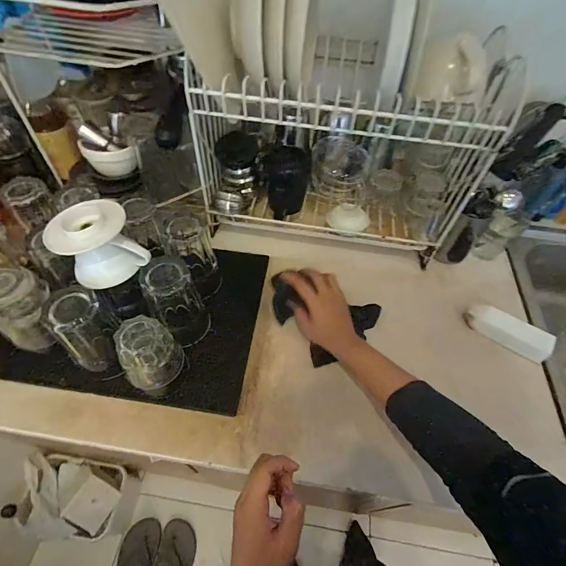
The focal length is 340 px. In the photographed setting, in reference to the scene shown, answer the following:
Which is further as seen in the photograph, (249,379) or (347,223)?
(347,223)

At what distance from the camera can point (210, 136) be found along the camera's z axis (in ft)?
1.875

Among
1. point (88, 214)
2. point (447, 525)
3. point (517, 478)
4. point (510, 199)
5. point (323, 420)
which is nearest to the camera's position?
point (517, 478)

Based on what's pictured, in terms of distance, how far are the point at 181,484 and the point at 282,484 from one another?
102.2cm

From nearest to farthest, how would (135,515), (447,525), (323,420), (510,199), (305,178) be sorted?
(447,525) → (323,420) → (510,199) → (305,178) → (135,515)

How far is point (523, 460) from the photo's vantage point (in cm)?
32.7

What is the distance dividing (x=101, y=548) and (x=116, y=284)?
1.042 meters

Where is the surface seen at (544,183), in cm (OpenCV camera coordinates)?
(50.3, -19.2, 65.9)

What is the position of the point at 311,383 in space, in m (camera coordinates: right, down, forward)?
(0.042, 0.151, 0.514)

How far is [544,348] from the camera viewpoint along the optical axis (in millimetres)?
518

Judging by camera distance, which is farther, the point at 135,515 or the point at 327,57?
the point at 135,515

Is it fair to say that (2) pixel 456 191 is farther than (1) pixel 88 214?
Yes

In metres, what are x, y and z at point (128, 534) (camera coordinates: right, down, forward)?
(-0.479, 0.781, 1.064)

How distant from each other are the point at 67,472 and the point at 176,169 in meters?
0.960

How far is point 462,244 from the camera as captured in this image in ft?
1.892

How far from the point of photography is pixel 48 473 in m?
0.979

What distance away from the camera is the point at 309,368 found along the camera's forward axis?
0.527 m

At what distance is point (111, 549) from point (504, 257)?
1.336 m

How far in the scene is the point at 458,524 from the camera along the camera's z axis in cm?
37.6

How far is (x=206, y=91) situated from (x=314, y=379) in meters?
0.429

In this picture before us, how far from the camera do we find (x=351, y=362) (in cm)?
48.6

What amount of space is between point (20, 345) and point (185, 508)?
37.47 inches

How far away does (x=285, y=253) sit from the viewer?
65.0 cm
